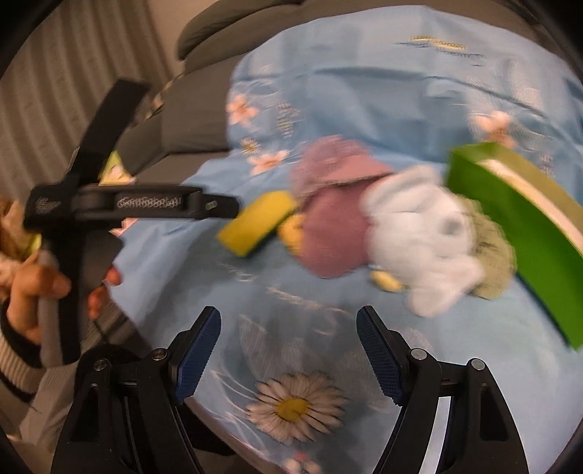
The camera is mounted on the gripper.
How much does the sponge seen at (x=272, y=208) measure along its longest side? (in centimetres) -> About 9.7 centimetres.
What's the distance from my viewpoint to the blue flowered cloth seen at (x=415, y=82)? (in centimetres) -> About 25.9 centimetres.
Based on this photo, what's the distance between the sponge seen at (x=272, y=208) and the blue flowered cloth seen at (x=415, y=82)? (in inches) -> About 13.1 inches.
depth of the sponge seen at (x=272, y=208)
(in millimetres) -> About 258 millimetres.
